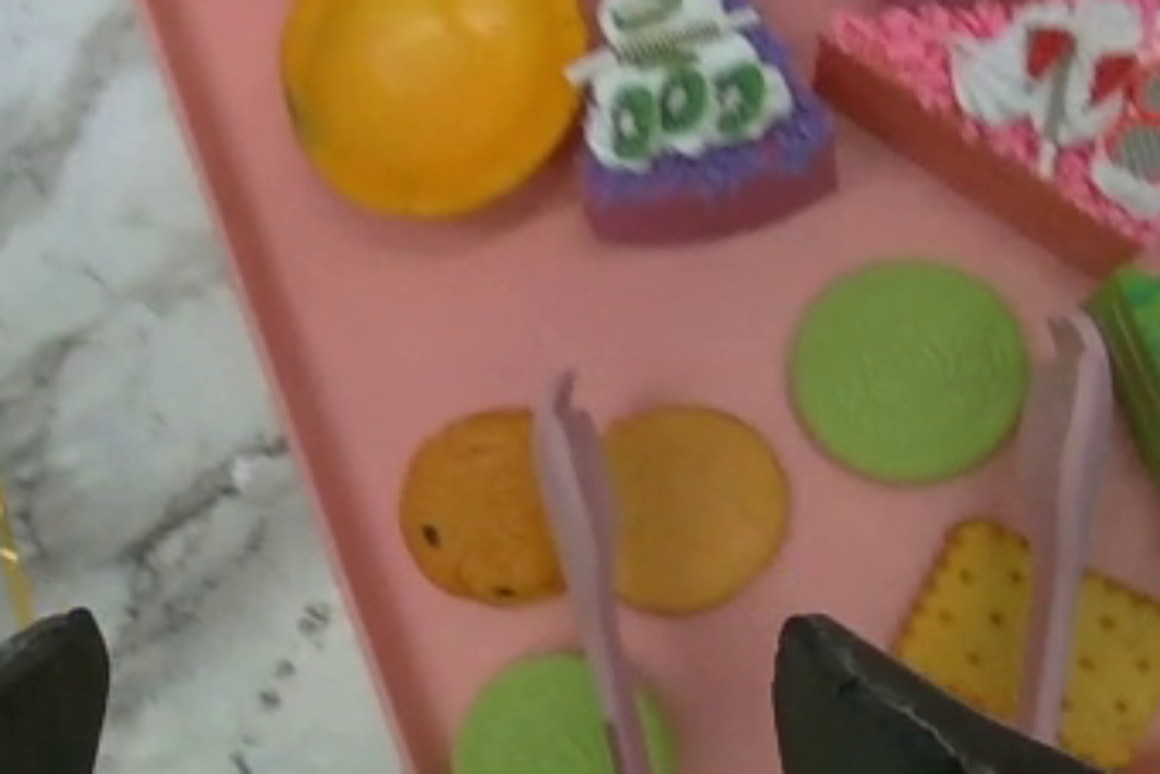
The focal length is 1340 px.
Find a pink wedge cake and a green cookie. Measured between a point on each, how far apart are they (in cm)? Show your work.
Pink wedge cake: pixel (1069, 110), depth ≈ 22.9 cm
Green cookie: pixel (909, 356), depth ≈ 26.2 cm
Gap across the image ≈ 4.3 cm
Depth gap = 26.2 - 22.9 = 3.3 cm
Distance = √(gap across the image² + depth gap²) = √(4.3² + 3.3²) = 5.4 cm
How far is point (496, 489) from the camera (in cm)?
27.6
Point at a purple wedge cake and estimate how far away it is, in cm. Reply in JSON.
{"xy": [704, 141], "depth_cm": 24.2}
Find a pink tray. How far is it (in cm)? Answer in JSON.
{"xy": [394, 329], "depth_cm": 28.8}
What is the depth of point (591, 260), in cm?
28.1
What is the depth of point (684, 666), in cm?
27.2
